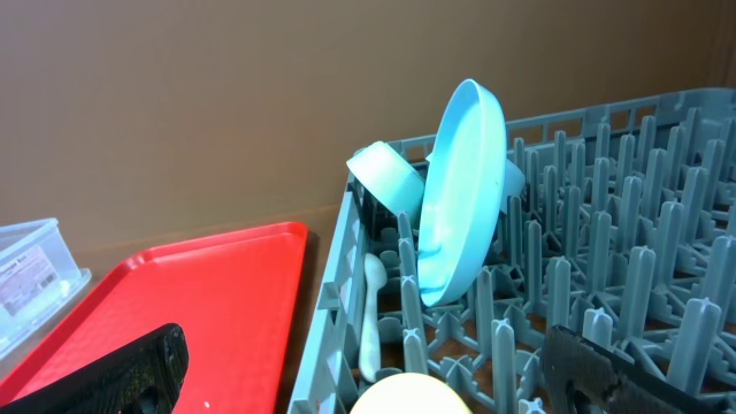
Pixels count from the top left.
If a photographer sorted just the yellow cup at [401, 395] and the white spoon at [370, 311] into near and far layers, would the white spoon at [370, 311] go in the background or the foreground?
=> the background
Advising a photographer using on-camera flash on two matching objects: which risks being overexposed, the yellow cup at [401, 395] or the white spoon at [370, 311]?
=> the yellow cup
